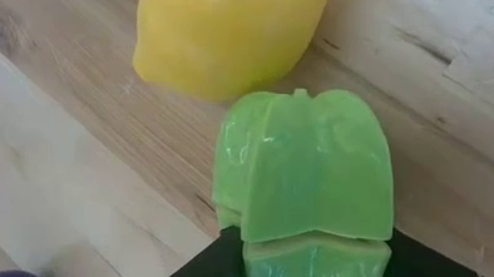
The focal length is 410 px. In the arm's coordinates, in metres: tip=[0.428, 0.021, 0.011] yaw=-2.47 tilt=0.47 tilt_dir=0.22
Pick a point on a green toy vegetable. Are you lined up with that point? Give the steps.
Green toy vegetable: at (301, 167)
Going straight down, the gripper lands at: (311, 240)
Error right in the image ≈ 0.003 m
Error up in the image ≈ 0.022 m
Image right, in the arm's axes = (cos(yaw), sin(yaw)) = (cos(-2.47), sin(-2.47)) = (-0.783, -0.622)
Image up, in the arm's axes = (-sin(yaw), cos(yaw)) = (0.622, -0.783)
Move = error right × image right + error up × image up = 0.003 × (-0.783, -0.622) + 0.022 × (0.622, -0.783) = (0.011, -0.019) m
Target = tip + move = (0.428, 0.021) + (0.011, -0.019) = (0.439, 0.002) m
Length of the move = √(0.011² + (-0.019)²) = 0.022 m
Lined up (within 0.02 m)? 0.022 ≥ 0.02, so no
